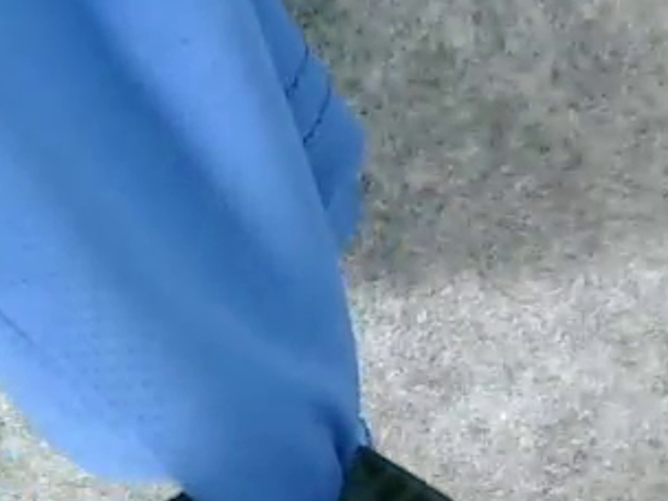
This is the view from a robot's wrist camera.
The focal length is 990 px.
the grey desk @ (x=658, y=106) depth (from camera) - 0.19 metres
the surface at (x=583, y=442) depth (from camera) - 0.22 metres
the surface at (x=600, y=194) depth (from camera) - 0.20 metres
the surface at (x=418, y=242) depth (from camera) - 0.20 metres
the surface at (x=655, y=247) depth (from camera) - 0.20 metres
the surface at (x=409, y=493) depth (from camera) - 0.12 metres
